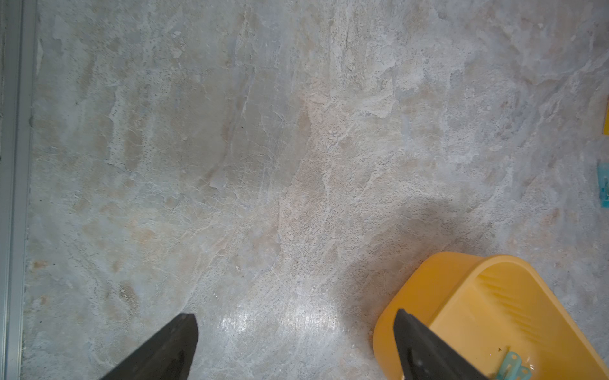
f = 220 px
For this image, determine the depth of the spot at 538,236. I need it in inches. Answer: 10.9 inches
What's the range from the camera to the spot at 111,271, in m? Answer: 0.175 meters
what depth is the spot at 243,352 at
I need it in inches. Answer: 7.8 inches
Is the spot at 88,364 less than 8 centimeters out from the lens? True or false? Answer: false
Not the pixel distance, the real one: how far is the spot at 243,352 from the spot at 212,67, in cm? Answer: 24.8 centimeters
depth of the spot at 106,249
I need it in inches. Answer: 6.9 inches
